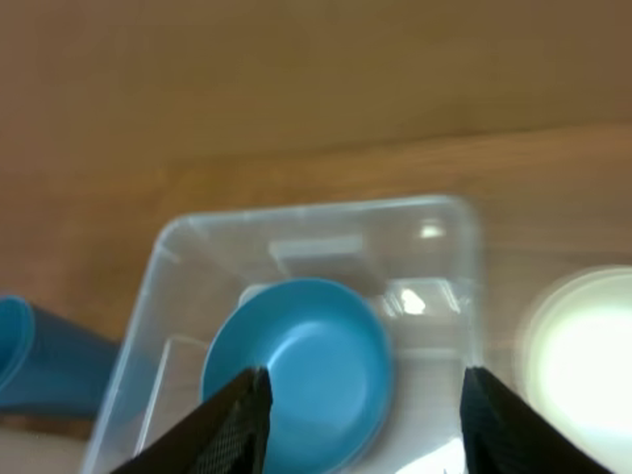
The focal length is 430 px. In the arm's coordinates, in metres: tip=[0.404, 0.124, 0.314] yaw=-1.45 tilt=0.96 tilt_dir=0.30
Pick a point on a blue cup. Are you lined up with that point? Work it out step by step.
Blue cup: pixel (26, 364)
Where the gripper would land, going straight down: (454, 452)
Error right in the picture ≈ -0.306 m
Error up in the picture ≈ 0.054 m
Picture right, in the arm's axes = (cos(yaw), sin(yaw)) = (cos(-1.45), sin(-1.45)) = (0.121, -0.993)
Picture up, in the arm's axes = (-sin(yaw), cos(yaw)) = (0.993, 0.121)
Move = error right · picture right + error up · picture up = -0.306 · (0.121, -0.993) + 0.054 · (0.993, 0.121) = (0.017, 0.310) m
Goal = tip + move = (0.404, 0.124) + (0.017, 0.310) = (0.421, 0.434) m
Distance to move = √(0.017² + 0.310²) = 0.310 m
Lined up (within 0.02 m)? 0.310 ≥ 0.02, so no
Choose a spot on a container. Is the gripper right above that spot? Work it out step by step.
Container: pixel (393, 248)
Where the gripper would land, going straight down: (454, 452)
Error right in the picture ≈ -0.035 m
Error up in the picture ≈ 0.169 m
Picture right, in the arm's axes = (cos(yaw), sin(yaw)) = (cos(-1.45), sin(-1.45)) = (0.121, -0.993)
Picture up, in the arm's axes = (-sin(yaw), cos(yaw)) = (0.993, 0.121)
Move = error right · picture right + error up · picture up = -0.035 · (0.121, -0.993) + 0.169 · (0.993, 0.121) = (0.164, 0.055) m
Goal = tip + move = (0.404, 0.124) + (0.164, 0.055) = (0.568, 0.179) m
Distance to move = √(0.164² + 0.055²) = 0.173 m
Lined up (within 0.02 m)? 0.173 ≥ 0.02, so no
